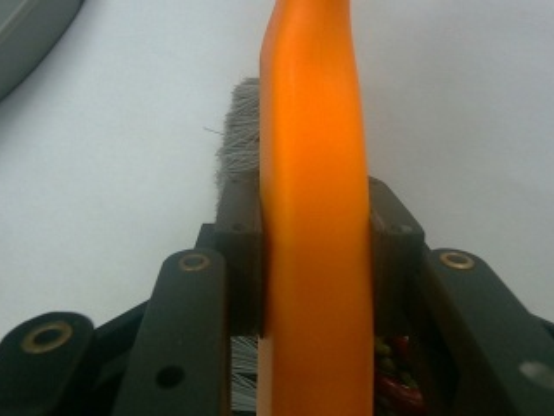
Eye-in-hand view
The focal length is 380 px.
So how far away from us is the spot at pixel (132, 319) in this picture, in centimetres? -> about 6.9 centimetres
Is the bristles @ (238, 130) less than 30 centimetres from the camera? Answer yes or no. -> yes
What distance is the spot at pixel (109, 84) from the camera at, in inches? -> about 6.8 inches
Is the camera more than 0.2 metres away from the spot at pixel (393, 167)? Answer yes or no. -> no
